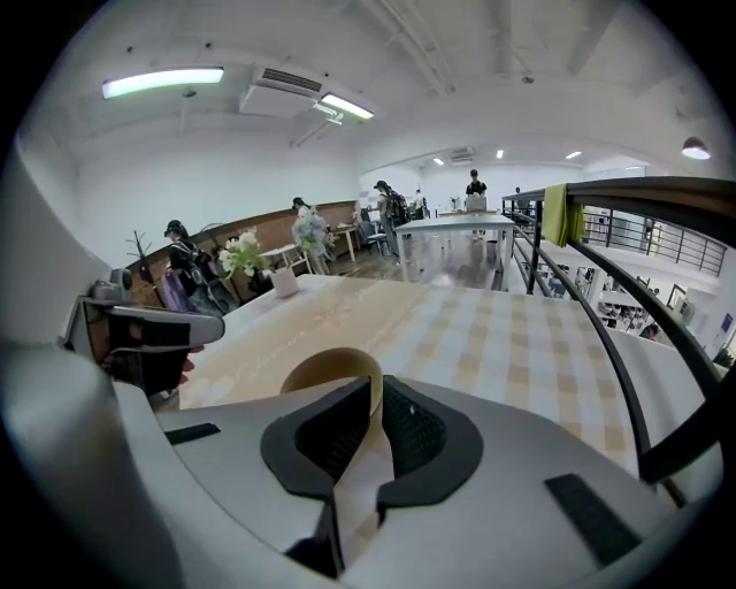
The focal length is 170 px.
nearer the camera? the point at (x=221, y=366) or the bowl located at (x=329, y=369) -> the bowl located at (x=329, y=369)
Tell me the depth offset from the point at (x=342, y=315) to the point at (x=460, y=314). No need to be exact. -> -78 millimeters
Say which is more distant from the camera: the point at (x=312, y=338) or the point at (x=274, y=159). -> the point at (x=274, y=159)
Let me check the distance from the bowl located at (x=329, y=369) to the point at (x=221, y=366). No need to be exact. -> 284 millimeters
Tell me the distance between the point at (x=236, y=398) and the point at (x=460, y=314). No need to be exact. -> 417 millimeters
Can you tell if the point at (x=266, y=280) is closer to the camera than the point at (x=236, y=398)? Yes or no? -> no
